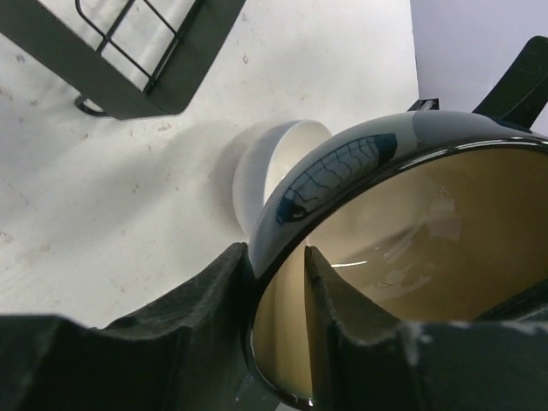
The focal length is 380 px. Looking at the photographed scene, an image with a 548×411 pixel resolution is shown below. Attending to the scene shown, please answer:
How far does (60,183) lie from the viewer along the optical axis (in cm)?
22.4

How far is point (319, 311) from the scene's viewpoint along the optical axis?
0.083 metres

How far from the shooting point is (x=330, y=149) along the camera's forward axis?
0.113 m

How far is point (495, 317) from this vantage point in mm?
121

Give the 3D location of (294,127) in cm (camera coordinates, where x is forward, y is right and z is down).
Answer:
(28.7, 1.6, -5.9)

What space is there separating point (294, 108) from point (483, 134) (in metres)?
0.302

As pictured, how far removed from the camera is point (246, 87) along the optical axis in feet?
1.091

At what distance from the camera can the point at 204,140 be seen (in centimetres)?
30.2

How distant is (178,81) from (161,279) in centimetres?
14.6

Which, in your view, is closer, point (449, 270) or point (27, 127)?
point (449, 270)

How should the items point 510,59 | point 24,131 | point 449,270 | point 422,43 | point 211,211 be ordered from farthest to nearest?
point 422,43 > point 510,59 > point 211,211 > point 24,131 > point 449,270

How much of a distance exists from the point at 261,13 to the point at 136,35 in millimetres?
132

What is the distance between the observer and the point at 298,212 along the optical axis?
0.346 ft

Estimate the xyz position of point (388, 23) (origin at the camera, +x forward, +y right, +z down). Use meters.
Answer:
(0.537, 0.165, -0.262)

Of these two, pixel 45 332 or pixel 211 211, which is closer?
pixel 45 332

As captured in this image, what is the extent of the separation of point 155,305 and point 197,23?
0.205 m

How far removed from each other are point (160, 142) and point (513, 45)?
0.620m

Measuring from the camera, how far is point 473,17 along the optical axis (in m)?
0.615

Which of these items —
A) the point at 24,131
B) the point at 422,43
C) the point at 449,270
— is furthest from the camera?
the point at 422,43

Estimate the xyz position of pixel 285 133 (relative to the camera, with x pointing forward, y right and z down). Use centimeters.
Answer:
(27.8, 0.9, -5.3)

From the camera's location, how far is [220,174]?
0.320 metres

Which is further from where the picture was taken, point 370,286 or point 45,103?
point 45,103

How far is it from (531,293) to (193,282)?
0.353 feet
